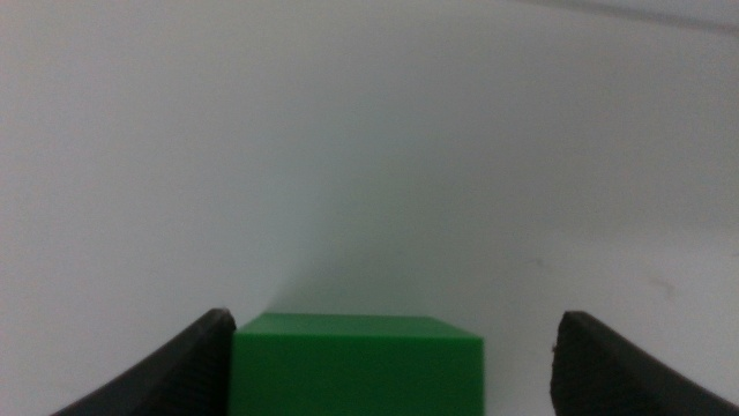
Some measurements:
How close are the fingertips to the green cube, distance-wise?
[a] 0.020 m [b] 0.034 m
a
